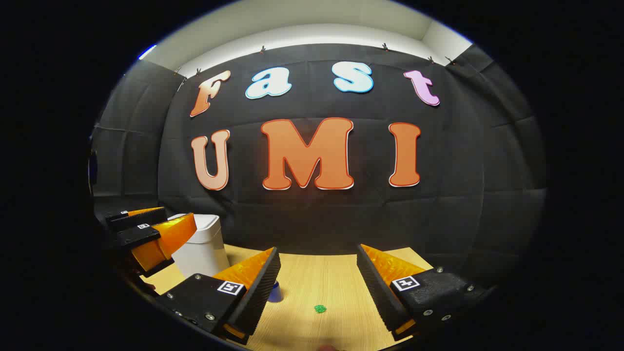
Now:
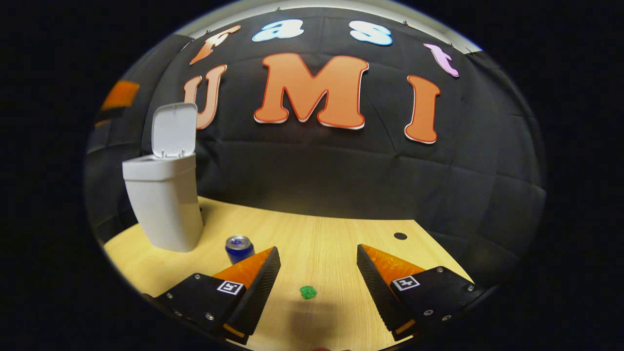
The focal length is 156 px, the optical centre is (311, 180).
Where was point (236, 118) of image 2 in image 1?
[247, 183]
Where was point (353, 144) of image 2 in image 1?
[346, 199]
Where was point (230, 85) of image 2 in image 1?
[236, 151]
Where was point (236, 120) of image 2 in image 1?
[248, 185]
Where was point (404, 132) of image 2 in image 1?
[389, 182]
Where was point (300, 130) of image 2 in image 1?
[302, 193]
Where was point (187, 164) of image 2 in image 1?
[217, 228]
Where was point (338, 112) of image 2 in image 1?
[331, 177]
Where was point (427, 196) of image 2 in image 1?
[418, 227]
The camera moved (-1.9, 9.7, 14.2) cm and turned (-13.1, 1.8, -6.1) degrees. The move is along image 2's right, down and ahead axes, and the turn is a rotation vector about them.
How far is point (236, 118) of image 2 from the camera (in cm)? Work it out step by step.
Same point in image 1: (247, 183)
Lens distortion: too large to triangulate
Depth ≈ 50.6 cm
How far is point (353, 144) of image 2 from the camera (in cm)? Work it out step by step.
Same point in image 1: (346, 199)
Lens distortion: too large to triangulate
Depth ≈ 51.2 cm
